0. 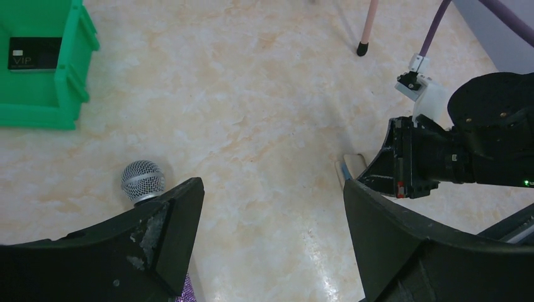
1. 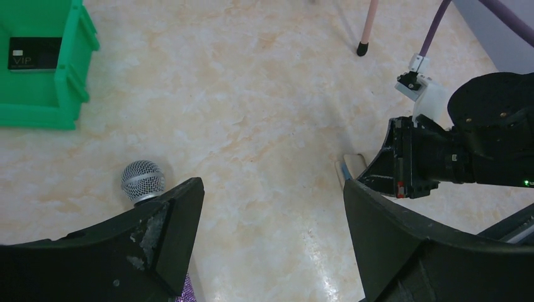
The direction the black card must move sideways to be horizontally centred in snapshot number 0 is right.
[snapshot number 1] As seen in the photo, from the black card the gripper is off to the right.
